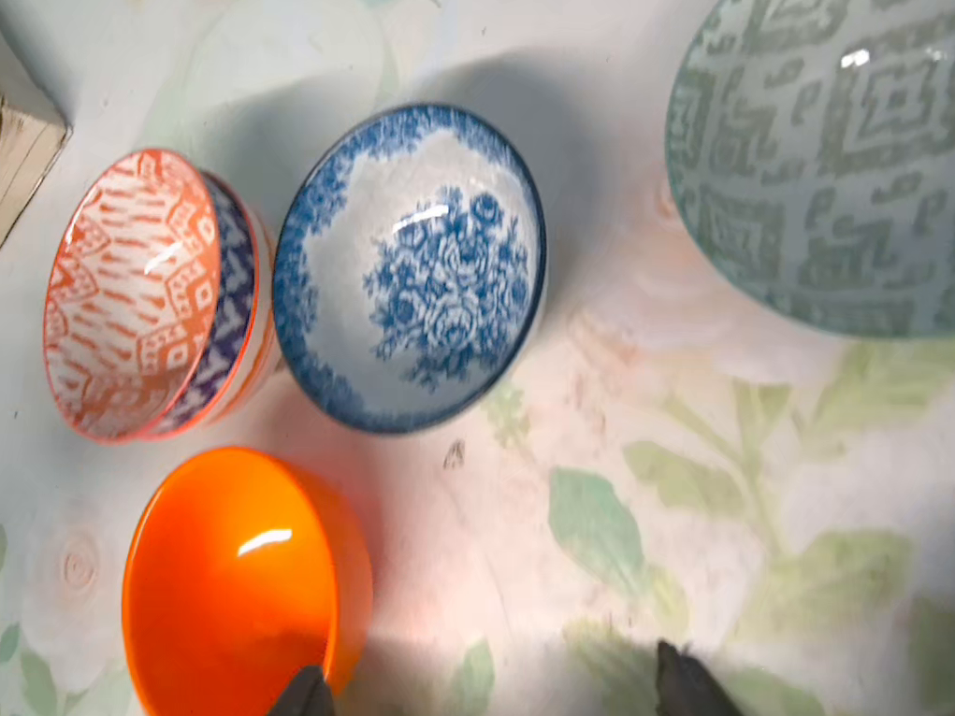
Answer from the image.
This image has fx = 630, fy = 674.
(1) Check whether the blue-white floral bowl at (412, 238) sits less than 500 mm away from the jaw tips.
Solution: yes
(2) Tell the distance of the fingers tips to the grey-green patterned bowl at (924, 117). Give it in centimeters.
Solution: around 22.0 cm
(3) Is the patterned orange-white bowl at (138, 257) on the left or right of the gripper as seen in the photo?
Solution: left
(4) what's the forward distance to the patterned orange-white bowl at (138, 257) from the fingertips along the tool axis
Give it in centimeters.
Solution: around 22.6 cm
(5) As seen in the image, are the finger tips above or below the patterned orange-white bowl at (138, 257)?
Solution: below
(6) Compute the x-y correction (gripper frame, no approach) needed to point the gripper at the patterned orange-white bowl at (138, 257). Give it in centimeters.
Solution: left 17.0 cm, down 2.2 cm
